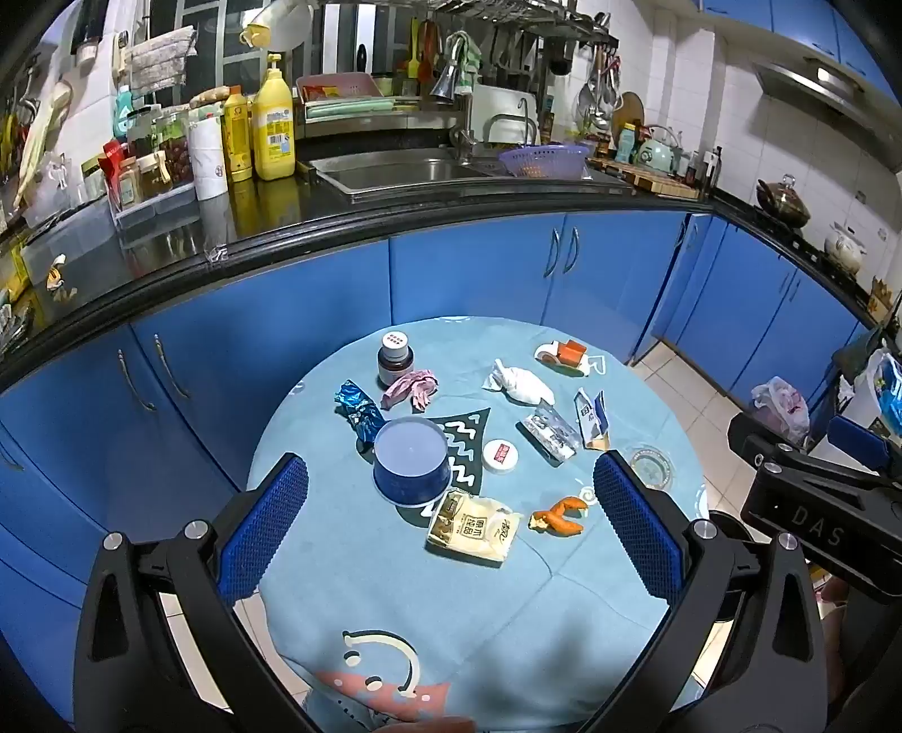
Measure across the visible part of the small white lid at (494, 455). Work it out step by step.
Physical size ~ 3.8 cm
Endpoints: (482, 455), (517, 455)
Apparent size = 517 - 482 = 35 px
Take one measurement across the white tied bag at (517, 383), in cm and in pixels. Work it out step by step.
Physical size ~ 8.9 cm
Endpoints: (490, 372), (554, 399)
Apparent size = sqrt((554 - 490)**2 + (399 - 372)**2) = 69 px
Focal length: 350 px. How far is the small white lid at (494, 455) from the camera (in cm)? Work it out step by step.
Distance from the camera = focal length * physical size / apparent size = 350 * 3.8 / 35 = 38.0 cm
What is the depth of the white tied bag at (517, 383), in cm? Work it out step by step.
Distance from the camera = focal length * physical size / apparent size = 350 * 8.9 / 69 = 45.1 cm
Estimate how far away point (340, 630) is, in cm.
22.5
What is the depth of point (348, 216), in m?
0.41
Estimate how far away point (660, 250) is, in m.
0.96
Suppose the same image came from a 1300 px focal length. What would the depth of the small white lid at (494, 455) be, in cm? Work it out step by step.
Distance from the camera = focal length * physical size / apparent size = 1300 * 3.8 / 35 = 141.1 cm
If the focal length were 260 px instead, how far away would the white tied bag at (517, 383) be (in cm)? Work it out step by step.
Distance from the camera = focal length * physical size / apparent size = 260 * 8.9 / 69 = 33.5 cm
